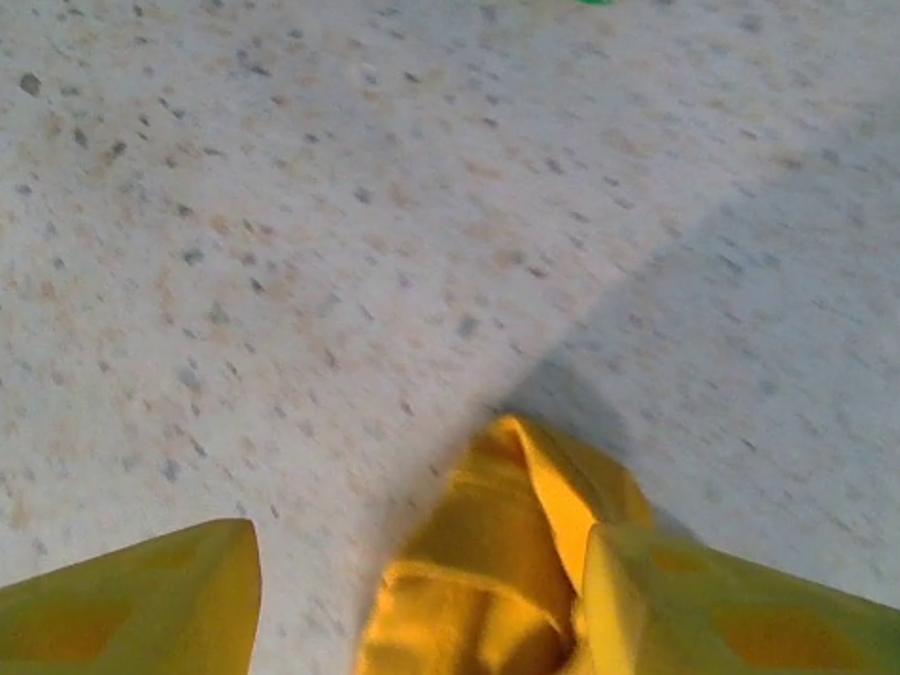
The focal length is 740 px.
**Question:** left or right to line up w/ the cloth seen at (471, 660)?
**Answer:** Right.

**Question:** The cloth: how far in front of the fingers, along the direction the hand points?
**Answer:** 4.3 centimetres.

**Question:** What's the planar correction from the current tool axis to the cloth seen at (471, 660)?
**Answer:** Right by 1.2 centimetres; down by 7.8 centimetres.

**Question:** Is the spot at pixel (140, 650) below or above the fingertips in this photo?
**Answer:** Below.

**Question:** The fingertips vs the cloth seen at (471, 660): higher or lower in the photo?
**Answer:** Higher.

